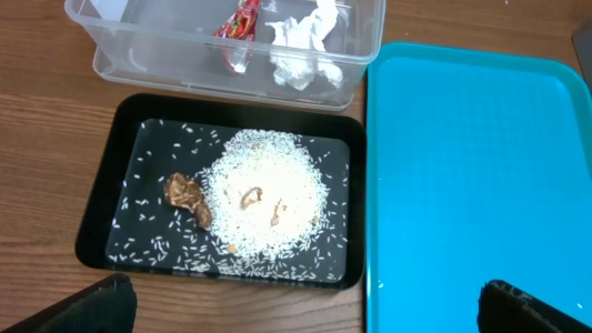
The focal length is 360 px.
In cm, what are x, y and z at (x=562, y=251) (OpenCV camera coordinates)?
(30.4, 9.7, 39.6)

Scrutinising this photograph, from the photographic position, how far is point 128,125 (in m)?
0.402

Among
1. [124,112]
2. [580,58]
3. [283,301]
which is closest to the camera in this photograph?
[283,301]

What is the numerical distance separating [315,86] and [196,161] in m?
0.160

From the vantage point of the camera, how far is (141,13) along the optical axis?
0.476 m

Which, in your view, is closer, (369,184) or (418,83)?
(369,184)

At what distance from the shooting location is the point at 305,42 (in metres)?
0.433

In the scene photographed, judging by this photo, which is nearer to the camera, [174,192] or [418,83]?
[174,192]

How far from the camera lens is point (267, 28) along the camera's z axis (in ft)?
1.534

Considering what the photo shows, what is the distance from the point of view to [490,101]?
46.5 cm

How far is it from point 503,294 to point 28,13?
598mm

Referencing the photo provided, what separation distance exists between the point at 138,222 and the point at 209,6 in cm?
30.0

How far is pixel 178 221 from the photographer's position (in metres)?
0.383

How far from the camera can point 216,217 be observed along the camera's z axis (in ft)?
1.267

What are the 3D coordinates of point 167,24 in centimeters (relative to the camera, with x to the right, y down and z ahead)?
(-16.8, -18.5, 47.4)

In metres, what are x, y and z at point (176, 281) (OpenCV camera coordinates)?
(-0.120, 0.115, 0.364)

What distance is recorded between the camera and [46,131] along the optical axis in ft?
1.359

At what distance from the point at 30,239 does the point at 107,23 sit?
229 mm

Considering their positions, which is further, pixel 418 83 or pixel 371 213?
pixel 418 83

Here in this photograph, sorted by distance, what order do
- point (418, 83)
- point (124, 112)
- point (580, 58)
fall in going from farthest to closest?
point (580, 58) > point (418, 83) > point (124, 112)

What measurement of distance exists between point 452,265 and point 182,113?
1.127 feet

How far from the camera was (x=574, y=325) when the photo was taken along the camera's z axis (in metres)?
0.066

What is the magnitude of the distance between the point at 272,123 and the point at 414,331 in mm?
268
